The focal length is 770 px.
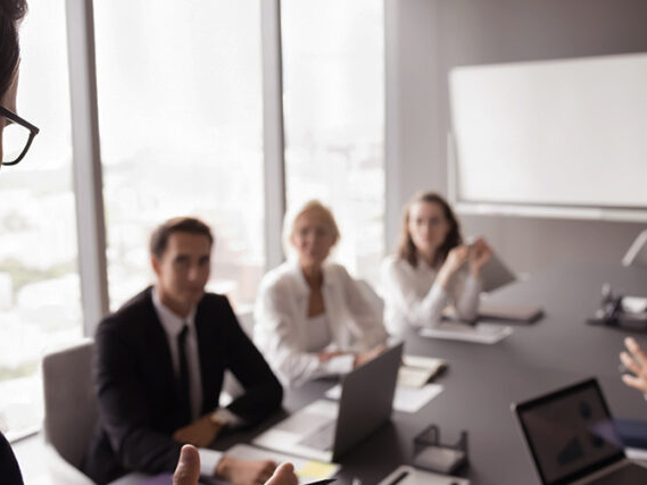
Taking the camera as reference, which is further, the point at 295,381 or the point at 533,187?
the point at 533,187

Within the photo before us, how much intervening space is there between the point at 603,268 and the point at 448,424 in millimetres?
3063

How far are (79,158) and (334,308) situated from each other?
1602 millimetres

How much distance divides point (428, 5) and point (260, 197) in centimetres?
300

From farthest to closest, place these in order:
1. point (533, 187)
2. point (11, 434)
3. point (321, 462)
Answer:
point (533, 187)
point (11, 434)
point (321, 462)

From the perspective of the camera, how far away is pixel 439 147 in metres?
7.54

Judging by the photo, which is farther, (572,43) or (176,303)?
(572,43)

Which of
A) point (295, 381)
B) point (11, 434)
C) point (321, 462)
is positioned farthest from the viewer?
point (11, 434)

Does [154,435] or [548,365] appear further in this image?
[548,365]

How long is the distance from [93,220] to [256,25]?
2.12 meters

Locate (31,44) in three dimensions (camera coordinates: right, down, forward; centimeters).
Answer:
(-145, -98, 374)

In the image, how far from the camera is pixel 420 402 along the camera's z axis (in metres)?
2.51

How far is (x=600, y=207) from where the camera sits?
21.2 feet

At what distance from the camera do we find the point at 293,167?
602 cm

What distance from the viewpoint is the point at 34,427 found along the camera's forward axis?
3.96 metres

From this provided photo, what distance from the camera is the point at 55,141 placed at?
3.95 meters

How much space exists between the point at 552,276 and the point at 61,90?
3029 mm

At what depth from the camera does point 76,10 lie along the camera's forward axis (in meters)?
3.89

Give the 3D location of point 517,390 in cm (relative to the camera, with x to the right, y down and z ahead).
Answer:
(65, 50, 262)

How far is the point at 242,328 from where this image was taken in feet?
9.48

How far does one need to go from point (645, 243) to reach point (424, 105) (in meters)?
2.74

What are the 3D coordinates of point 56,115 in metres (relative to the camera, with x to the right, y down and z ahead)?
(-1.39, -0.66, 3.93)

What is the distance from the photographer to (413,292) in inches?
156
